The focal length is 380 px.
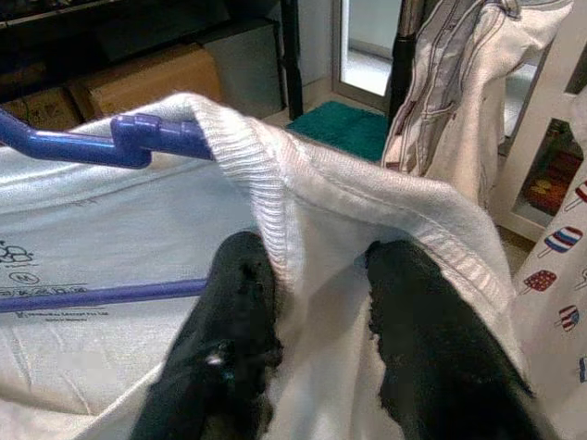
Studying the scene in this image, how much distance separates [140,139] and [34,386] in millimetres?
156

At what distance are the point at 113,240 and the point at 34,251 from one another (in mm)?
25

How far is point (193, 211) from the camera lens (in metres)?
0.103

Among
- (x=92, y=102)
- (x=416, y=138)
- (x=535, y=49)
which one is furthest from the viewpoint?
(x=92, y=102)

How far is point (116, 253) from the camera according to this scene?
0.119 meters

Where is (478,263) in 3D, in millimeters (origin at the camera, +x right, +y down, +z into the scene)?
(51, 12, 101)

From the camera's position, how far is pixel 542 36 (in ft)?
1.123

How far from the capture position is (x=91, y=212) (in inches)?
4.23

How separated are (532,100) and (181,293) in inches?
41.01

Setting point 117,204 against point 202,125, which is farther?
point 117,204

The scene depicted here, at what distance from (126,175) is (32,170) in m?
0.021

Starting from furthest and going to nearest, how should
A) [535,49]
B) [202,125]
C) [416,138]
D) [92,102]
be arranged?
[92,102]
[416,138]
[535,49]
[202,125]

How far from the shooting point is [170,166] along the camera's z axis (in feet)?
0.302

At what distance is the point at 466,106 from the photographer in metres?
0.347

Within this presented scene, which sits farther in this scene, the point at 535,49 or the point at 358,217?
the point at 535,49

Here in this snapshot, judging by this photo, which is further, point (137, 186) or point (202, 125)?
point (137, 186)

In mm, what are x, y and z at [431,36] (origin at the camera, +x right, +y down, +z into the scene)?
(188, -249, 502)

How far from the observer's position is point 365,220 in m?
0.088

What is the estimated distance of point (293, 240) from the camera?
8.0 cm

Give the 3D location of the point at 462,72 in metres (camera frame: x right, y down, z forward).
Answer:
(0.177, -0.154, 0.388)

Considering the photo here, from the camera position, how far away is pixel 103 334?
0.154 metres

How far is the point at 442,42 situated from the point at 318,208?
1.739 feet

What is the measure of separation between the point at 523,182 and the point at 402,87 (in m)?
0.679
